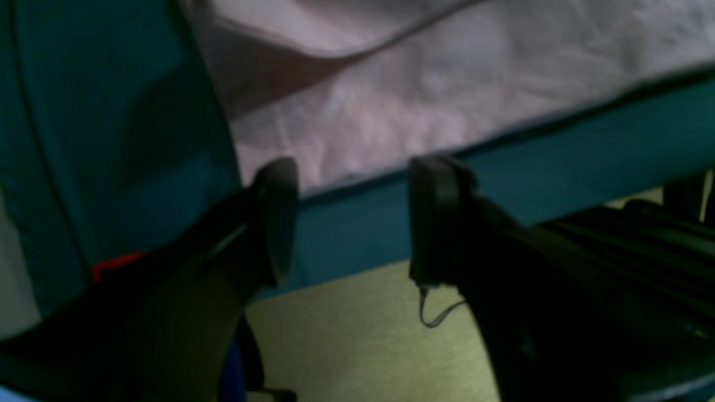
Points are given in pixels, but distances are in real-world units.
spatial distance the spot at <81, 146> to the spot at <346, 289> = 902 millimetres
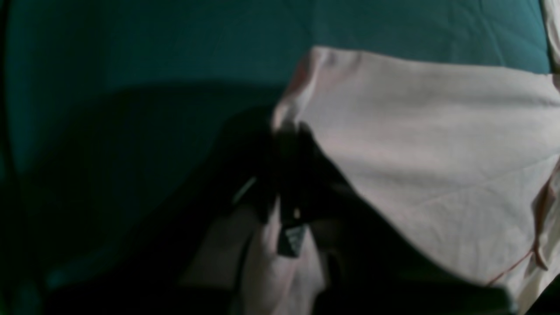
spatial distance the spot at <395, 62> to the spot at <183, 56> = 145 millimetres
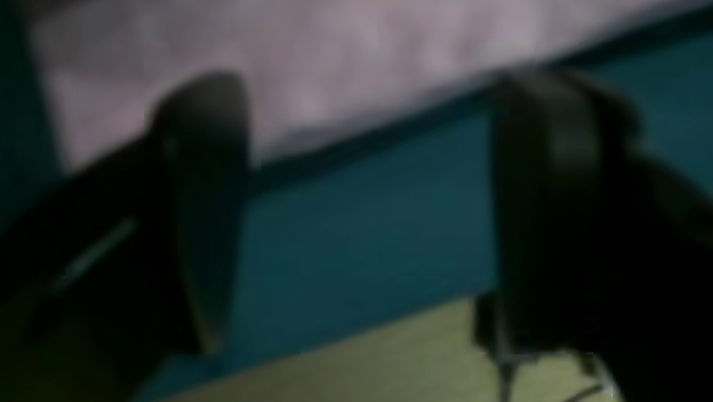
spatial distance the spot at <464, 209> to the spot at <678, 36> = 70 millimetres
